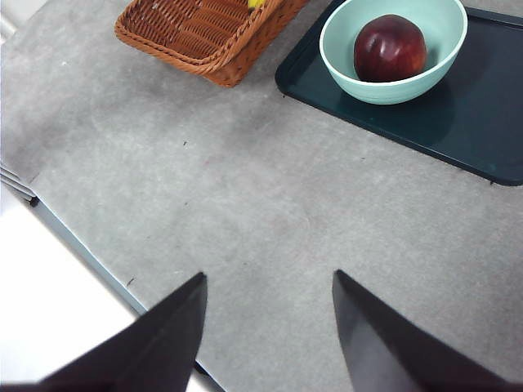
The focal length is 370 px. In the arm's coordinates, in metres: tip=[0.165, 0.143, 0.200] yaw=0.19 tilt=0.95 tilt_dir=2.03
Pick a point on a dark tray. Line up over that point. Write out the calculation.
Dark tray: pixel (466, 122)
Spot straight below the gripper: (352, 354)
Gap right in the image ≈ 0.117 m
Gap up in the image ≈ 0.179 m
Image right, in the arm's axes = (cos(yaw), sin(yaw)) = (cos(0.19), sin(0.19)) = (0.982, 0.189)
Image up, in the arm's axes = (-sin(yaw), cos(yaw)) = (-0.189, 0.982)
Move = gap right × image right + gap up × image up = 0.117 × (0.982, 0.189) + 0.179 × (-0.189, 0.982) = (0.081, 0.198) m
New position = tip + move = (0.165, 0.143) + (0.081, 0.198) = (0.246, 0.341) m
Distance to move = √(0.081² + 0.198²) = 0.214 m
Lined up already (within 0.02 m)? 0.214 ≥ 0.02, so no
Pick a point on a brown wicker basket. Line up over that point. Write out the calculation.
Brown wicker basket: pixel (211, 38)
Spot straight below the gripper: (352, 354)
Gap right in the image ≈ -0.134 m
Gap up in the image ≈ 0.369 m
Image right, in the arm's axes = (cos(yaw), sin(yaw)) = (cos(0.19), sin(0.19)) = (0.982, 0.189)
Image up, in the arm's axes = (-sin(yaw), cos(yaw)) = (-0.189, 0.982)
Move = gap right × image right + gap up × image up = -0.134 × (0.982, 0.189) + 0.369 × (-0.189, 0.982) = (-0.201, 0.337) m
New position = tip + move = (0.165, 0.143) + (-0.201, 0.337) = (-0.036, 0.480) m
Distance to move = √((-0.201)² + 0.337²) = 0.392 m
Lined up already (within 0.02 m)? 0.392 ≥ 0.02, so no
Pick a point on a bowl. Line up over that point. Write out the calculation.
Bowl: pixel (442, 22)
Spot straight below the gripper: (352, 354)
Gap right in the image ≈ 0.113 m
Gap up in the image ≈ 0.259 m
Image right, in the arm's axes = (cos(yaw), sin(yaw)) = (cos(0.19), sin(0.19)) = (0.982, 0.189)
Image up, in the arm's axes = (-sin(yaw), cos(yaw)) = (-0.189, 0.982)
Move = gap right × image right + gap up × image up = 0.113 × (0.982, 0.189) + 0.259 × (-0.189, 0.982) = (0.062, 0.276) m
New position = tip + move = (0.165, 0.143) + (0.062, 0.276) = (0.227, 0.419) m
Distance to move = √(0.062² + 0.276²) = 0.283 m
Lined up already (within 0.02 m)? 0.283 ≥ 0.02, so no
